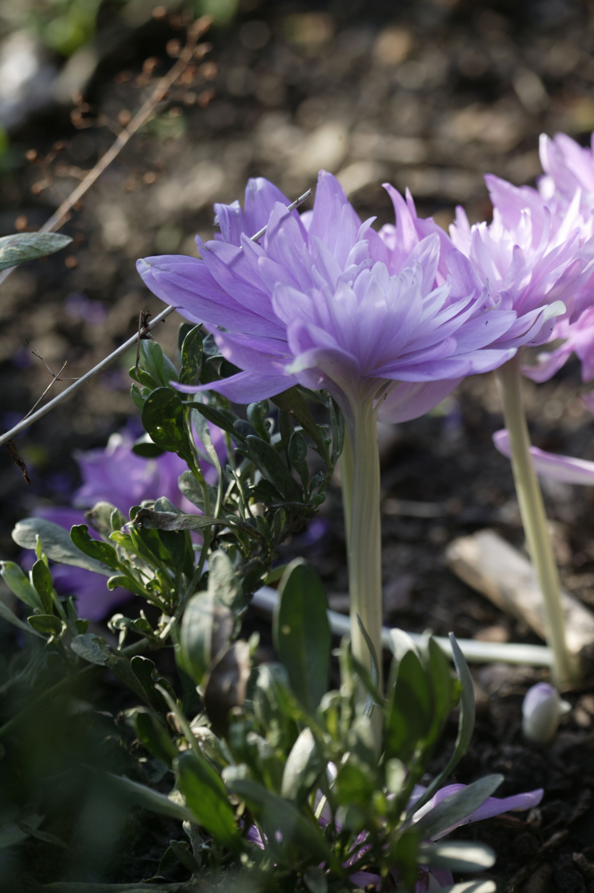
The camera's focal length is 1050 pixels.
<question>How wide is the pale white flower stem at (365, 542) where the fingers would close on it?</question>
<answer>The pale white flower stem at (365, 542) is roughly 0.7 cm across.</answer>
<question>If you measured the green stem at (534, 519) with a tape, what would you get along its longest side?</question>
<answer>The length of the green stem at (534, 519) is about 9.4 cm.</answer>
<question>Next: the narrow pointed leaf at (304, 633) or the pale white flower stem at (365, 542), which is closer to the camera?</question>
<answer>Between the narrow pointed leaf at (304, 633) and the pale white flower stem at (365, 542), the one closer to the camera is the narrow pointed leaf.</answer>
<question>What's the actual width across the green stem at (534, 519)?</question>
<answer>The real width of the green stem at (534, 519) is roughly 0.6 cm.</answer>
